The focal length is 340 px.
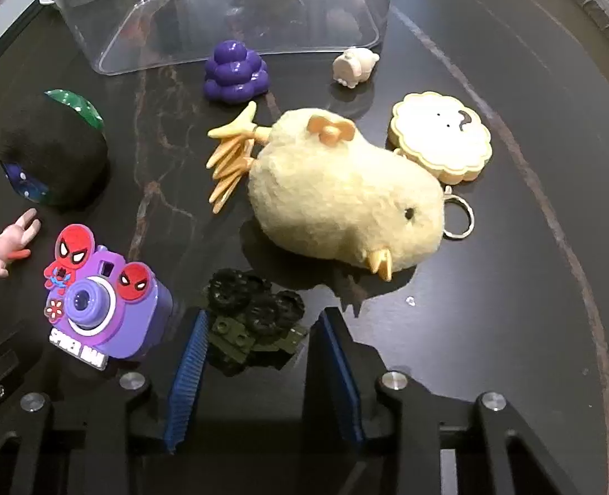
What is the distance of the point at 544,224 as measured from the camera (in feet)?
0.501

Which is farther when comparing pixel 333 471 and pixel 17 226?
pixel 17 226

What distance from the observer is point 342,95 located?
18.6 centimetres

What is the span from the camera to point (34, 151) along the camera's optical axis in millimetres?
113

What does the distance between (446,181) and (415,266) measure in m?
0.048

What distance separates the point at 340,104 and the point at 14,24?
1.599 m

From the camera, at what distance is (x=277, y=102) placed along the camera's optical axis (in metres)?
0.184

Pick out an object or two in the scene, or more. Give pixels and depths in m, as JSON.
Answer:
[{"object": "black brick vehicle", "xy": [254, 324], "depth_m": 0.109}, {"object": "dark table", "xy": [522, 73], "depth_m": 0.202}, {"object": "yellow plush chick", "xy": [349, 195], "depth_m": 0.107}]

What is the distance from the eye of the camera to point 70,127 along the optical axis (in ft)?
0.408

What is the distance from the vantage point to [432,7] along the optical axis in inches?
9.26

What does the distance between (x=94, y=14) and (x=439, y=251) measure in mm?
245

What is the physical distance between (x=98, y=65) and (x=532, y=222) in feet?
0.985

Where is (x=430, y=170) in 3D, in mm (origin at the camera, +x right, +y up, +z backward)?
(61, 36, -155)

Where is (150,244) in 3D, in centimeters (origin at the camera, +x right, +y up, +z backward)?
(-7.2, 0.1, -15.1)

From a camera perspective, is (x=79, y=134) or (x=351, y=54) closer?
(x=79, y=134)

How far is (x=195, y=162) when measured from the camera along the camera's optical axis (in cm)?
16.9

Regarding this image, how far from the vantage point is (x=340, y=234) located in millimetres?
114

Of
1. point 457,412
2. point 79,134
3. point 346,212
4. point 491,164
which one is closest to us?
point 457,412
